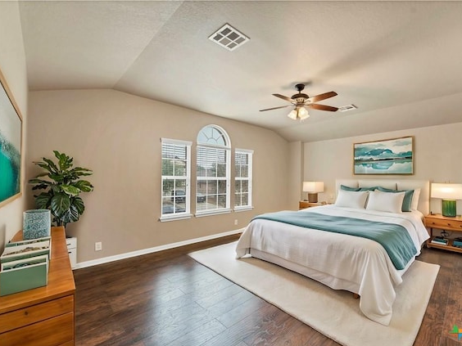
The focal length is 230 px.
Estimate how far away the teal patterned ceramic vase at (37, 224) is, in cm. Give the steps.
Opposite edges: (37, 209), (37, 239)
Real span ≈ 24.8 cm
Apparent span = 239 − 209 = 30 px
Distance = focal length × real span ÷ apparent span = 230 × 24.8 ÷ 30 = 190.1 cm
